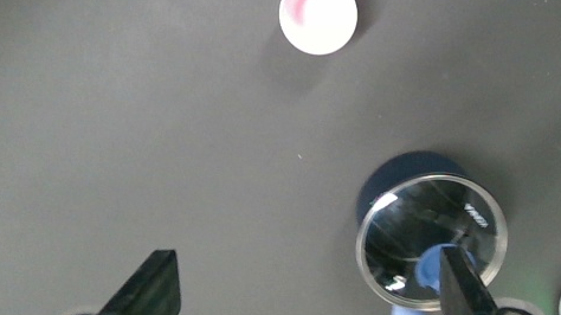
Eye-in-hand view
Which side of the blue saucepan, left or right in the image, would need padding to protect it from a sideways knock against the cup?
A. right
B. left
B
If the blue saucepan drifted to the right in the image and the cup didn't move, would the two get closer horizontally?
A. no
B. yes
A
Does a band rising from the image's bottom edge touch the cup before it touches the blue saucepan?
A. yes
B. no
B
